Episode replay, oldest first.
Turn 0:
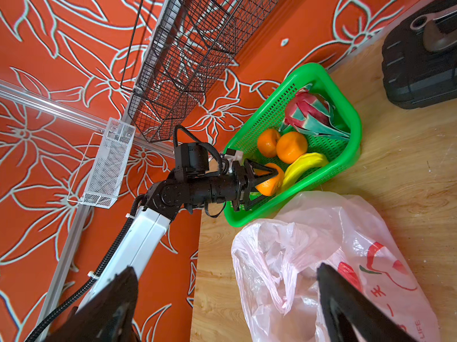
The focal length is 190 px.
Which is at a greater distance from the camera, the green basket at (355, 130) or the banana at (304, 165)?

banana

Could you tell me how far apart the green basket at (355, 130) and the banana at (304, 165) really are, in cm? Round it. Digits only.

15

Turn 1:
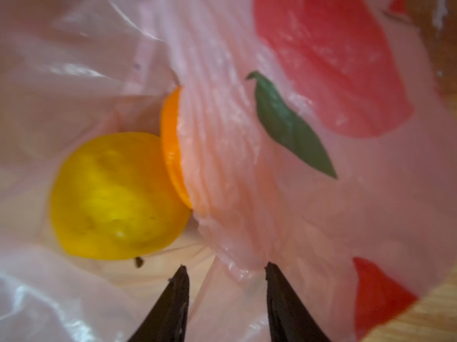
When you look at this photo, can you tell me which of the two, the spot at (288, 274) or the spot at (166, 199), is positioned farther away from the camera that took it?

spot at (288, 274)

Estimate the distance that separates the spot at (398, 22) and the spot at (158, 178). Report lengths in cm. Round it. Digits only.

18

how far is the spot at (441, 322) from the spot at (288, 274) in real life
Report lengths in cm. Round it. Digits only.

16

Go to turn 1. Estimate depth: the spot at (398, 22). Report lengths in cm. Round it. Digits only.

12

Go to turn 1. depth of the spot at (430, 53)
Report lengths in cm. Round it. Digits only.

12

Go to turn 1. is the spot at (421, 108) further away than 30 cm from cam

No

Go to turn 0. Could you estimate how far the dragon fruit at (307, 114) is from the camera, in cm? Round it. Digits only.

41

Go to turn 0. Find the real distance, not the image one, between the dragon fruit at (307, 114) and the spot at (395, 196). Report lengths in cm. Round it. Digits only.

21

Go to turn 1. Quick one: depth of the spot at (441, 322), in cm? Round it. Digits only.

19

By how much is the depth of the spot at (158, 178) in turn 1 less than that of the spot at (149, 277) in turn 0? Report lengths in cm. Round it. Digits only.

57

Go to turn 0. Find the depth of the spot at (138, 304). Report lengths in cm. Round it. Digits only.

65

